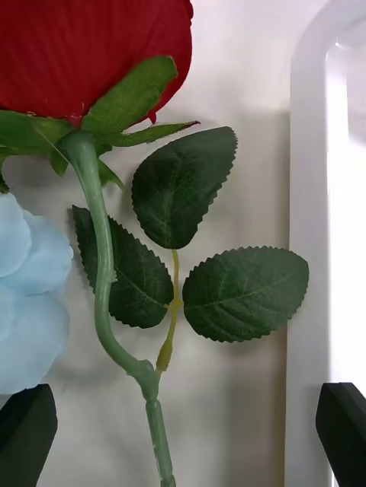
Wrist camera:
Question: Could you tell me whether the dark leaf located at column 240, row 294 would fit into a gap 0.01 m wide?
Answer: no

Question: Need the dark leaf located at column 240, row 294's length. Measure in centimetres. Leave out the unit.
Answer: 4.5

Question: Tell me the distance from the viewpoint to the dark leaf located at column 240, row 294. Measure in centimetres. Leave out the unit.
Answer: 10.4

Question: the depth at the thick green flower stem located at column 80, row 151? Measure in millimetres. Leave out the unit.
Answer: 92

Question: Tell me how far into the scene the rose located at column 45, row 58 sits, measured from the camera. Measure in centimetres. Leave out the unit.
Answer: 7.0

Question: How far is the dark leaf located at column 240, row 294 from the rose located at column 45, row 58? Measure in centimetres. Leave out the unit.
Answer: 8.8

